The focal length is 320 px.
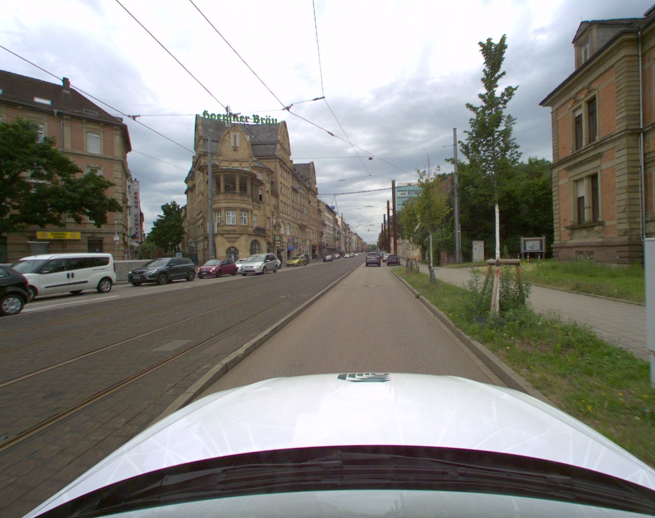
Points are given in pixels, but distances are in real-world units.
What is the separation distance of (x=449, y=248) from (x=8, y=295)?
28231mm

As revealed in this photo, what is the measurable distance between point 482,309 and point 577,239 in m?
16.1

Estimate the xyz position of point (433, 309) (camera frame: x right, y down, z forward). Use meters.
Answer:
(2.94, 1.36, 8.47)

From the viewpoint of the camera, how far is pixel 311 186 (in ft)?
63.5

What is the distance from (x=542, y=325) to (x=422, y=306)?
3.99 meters

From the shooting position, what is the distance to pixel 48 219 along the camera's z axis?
2818cm

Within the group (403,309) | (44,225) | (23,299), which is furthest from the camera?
(44,225)

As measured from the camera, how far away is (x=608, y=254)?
14.5 m

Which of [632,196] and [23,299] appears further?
[632,196]

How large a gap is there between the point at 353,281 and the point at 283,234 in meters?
43.0

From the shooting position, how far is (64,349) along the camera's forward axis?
18.2 ft

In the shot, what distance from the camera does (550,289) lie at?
10.4 m

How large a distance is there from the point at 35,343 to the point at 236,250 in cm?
4277

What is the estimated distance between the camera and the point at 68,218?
3381 centimetres

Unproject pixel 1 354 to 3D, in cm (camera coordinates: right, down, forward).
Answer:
(-500, 145, 550)

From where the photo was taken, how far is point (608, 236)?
47.9 feet

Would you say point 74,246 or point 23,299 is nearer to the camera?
point 23,299

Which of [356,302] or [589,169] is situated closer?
[356,302]

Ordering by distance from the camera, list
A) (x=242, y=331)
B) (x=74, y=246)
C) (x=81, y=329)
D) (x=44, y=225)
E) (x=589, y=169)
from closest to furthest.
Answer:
(x=242, y=331)
(x=81, y=329)
(x=589, y=169)
(x=44, y=225)
(x=74, y=246)

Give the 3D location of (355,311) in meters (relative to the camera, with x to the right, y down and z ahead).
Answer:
(0.80, 1.40, 8.48)

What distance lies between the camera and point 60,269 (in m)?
14.4

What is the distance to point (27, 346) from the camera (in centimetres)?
597

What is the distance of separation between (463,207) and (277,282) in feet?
68.2
